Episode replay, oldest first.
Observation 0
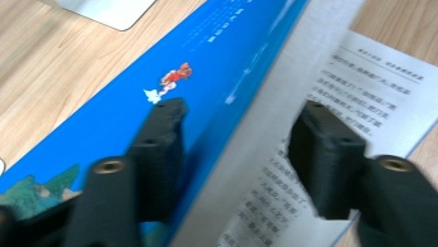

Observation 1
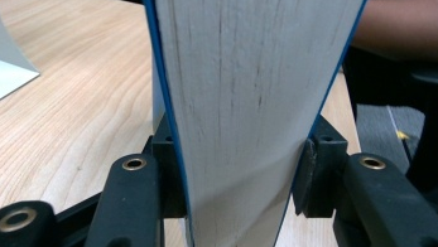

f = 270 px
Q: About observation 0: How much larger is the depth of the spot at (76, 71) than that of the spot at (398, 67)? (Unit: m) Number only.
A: 0.081
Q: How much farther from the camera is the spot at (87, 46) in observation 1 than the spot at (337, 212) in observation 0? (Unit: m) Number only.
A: 0.275
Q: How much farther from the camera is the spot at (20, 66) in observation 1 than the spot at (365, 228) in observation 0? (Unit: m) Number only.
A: 0.227
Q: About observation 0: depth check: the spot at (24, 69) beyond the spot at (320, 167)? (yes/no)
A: Yes.
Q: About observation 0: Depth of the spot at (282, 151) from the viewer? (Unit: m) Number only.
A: 0.167
